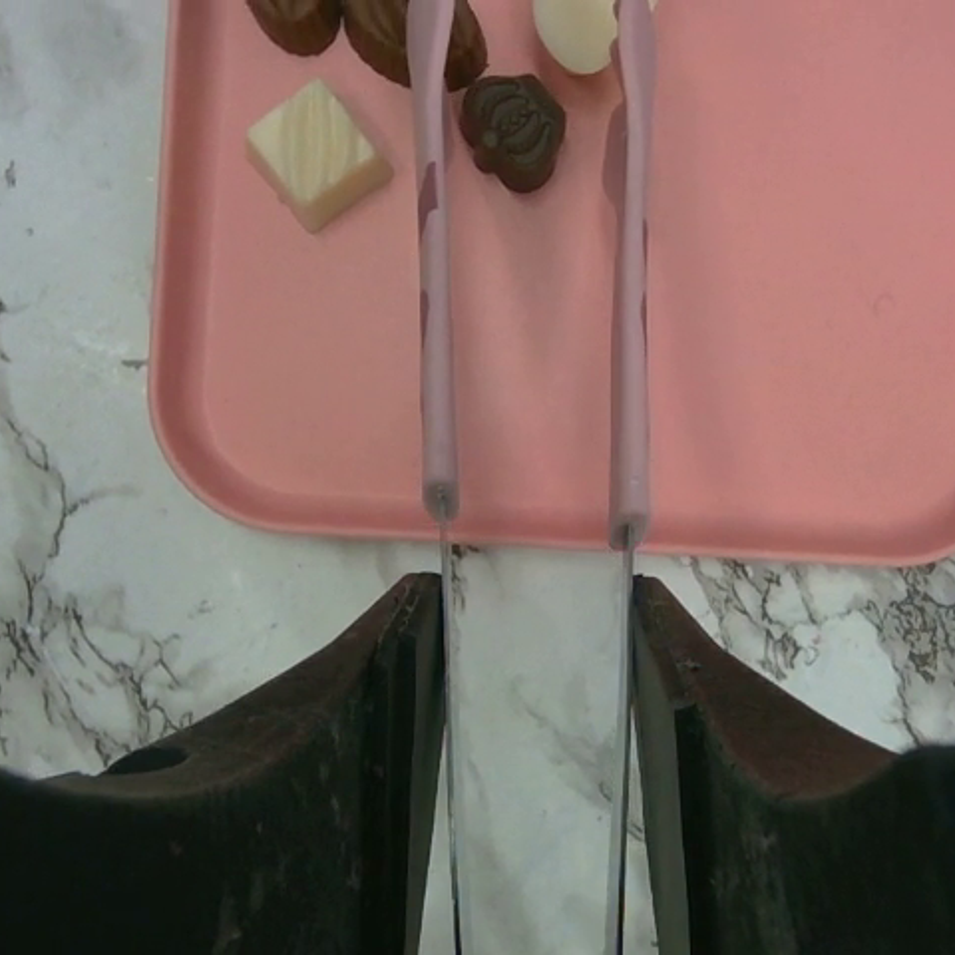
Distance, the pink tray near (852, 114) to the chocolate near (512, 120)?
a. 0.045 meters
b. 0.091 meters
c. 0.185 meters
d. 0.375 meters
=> b.
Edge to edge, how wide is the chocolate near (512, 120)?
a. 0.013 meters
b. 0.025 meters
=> b.
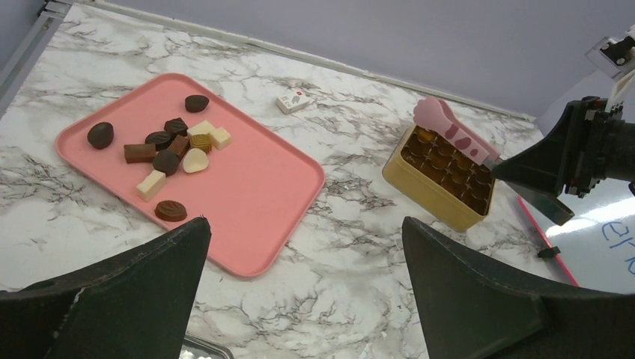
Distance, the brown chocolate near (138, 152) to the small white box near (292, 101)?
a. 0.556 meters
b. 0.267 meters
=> b.
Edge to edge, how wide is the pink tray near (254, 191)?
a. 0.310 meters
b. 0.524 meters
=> a.
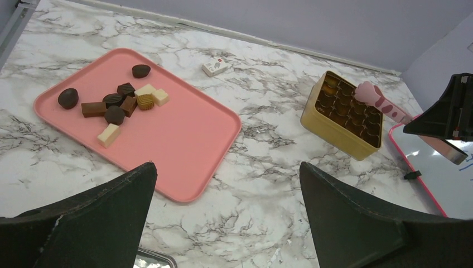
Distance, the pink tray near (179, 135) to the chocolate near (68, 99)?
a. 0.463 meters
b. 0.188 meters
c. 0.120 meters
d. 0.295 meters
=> b.
